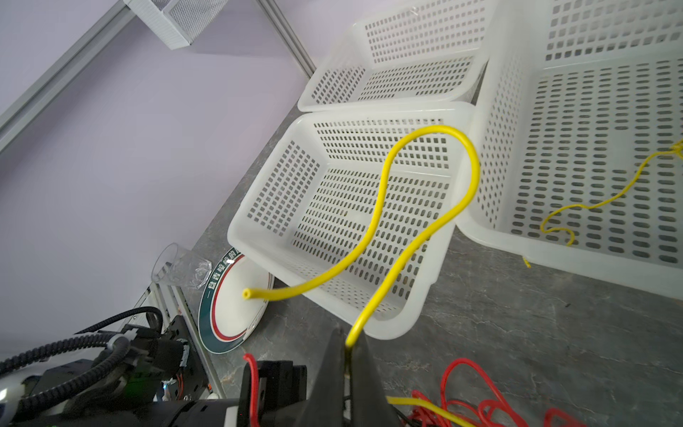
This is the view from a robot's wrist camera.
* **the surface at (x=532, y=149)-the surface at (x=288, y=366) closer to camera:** The surface at (x=288, y=366)
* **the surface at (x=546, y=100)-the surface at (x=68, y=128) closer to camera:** The surface at (x=546, y=100)
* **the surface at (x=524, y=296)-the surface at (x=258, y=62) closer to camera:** The surface at (x=524, y=296)
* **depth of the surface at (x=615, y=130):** 10.9 inches
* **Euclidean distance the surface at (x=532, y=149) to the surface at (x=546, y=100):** 3.0 inches
